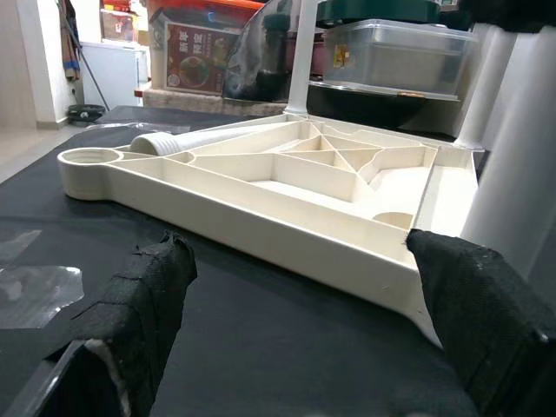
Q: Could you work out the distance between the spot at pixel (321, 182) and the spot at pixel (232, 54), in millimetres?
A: 866
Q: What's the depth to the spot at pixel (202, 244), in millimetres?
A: 251
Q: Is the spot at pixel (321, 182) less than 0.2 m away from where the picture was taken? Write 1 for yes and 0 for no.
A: 0
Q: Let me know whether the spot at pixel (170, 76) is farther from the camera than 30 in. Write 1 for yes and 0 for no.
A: 1
